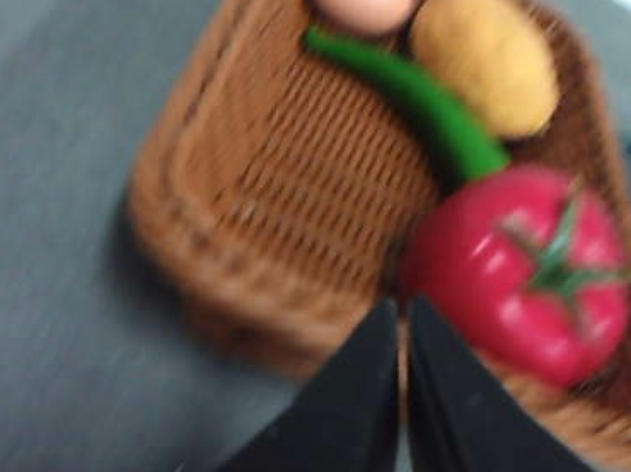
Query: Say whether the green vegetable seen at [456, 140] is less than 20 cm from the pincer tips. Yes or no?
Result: No
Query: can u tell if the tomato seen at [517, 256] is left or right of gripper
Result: I'm going with right.
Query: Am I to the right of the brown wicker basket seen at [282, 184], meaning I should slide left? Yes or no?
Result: Yes
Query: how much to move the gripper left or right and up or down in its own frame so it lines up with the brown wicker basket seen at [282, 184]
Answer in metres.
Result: Move the gripper 0.050 m left and 0.058 m down.
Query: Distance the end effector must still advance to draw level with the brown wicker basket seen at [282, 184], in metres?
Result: 0.181 m forward.
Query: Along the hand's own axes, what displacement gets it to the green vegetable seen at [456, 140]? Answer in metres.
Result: The TCP reaches the green vegetable seen at [456, 140] after a tool-frame translation of 0.023 m right, 0.057 m down and 0.228 m forward.
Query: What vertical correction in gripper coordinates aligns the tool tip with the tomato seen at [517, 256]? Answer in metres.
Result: The up/down offset of the tomato seen at [517, 256] from the tool axis, in the gripper frame, is 0.055 m down.
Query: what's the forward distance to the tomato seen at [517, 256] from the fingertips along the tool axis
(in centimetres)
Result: 11.7 cm more.
